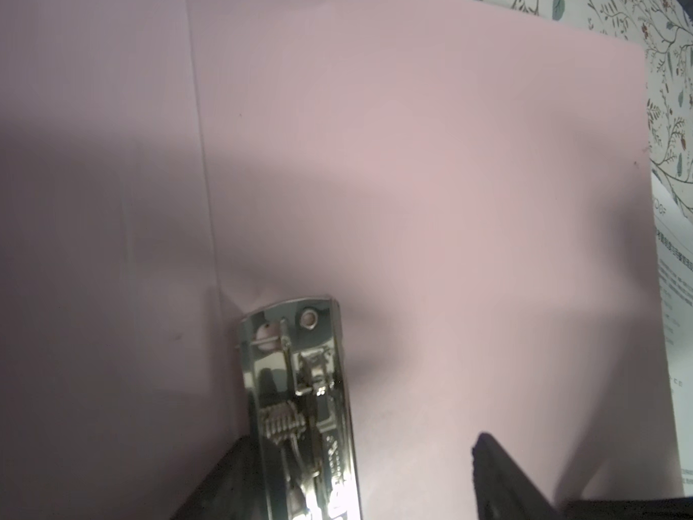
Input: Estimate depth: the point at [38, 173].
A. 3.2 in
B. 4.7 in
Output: A
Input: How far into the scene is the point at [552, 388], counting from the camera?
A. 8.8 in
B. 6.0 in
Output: B
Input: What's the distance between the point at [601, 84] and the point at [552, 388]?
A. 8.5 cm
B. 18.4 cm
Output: B
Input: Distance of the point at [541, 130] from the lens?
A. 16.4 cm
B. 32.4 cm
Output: A
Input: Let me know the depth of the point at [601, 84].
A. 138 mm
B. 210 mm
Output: B
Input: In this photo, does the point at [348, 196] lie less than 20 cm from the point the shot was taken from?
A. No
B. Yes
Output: B
